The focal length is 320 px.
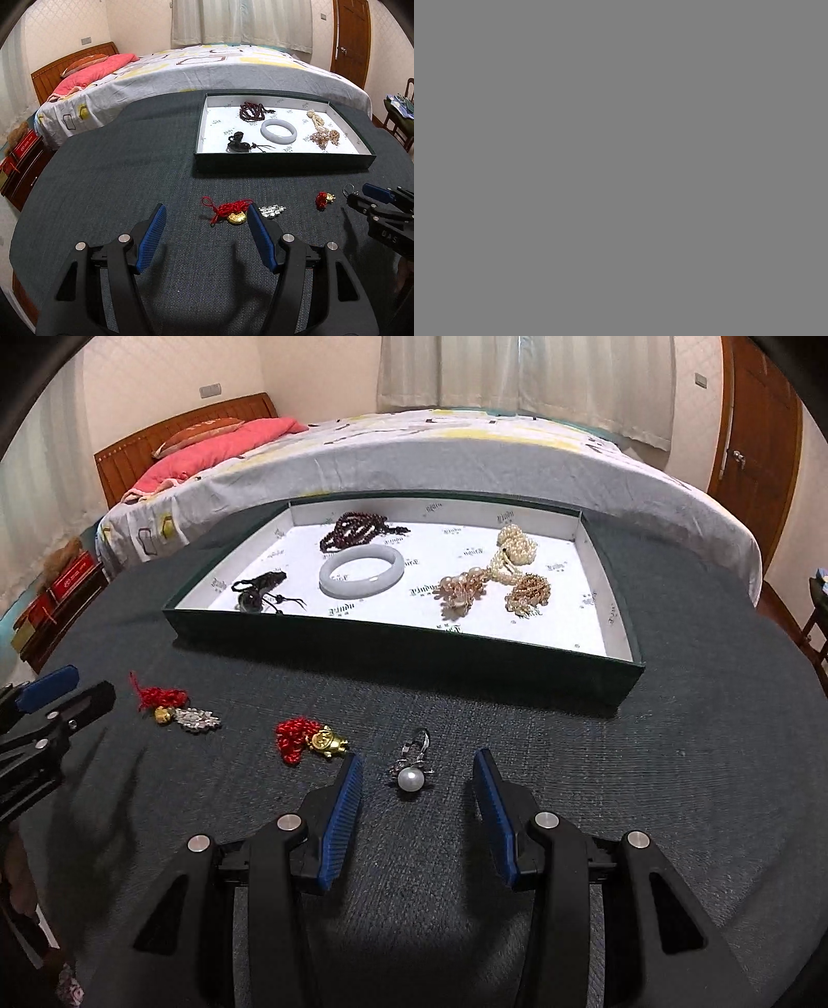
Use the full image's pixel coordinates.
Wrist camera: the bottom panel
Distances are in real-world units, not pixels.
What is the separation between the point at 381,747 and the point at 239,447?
146.0 centimetres

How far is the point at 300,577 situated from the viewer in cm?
24.9

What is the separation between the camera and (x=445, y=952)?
8.7cm

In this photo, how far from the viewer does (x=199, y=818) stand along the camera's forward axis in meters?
0.12

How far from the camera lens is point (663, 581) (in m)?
0.24

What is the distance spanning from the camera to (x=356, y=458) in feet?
1.42

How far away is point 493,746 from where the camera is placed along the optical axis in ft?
0.47

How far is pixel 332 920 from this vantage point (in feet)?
0.32

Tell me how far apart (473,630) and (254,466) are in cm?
64.4

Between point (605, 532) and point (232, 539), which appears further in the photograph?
point (232, 539)

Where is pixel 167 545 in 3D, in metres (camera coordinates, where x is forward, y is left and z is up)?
(0.640, 0.730, 0.399)

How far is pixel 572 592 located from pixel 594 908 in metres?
0.21

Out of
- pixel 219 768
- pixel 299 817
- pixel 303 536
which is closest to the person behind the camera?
pixel 299 817

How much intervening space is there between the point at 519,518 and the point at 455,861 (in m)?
0.29

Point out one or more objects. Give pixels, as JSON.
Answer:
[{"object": "pearl ring", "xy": [412, 774]}]

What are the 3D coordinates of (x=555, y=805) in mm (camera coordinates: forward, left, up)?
(122, -60, -54)

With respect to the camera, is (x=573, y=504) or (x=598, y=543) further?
(x=573, y=504)

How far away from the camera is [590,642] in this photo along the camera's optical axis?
18.1cm
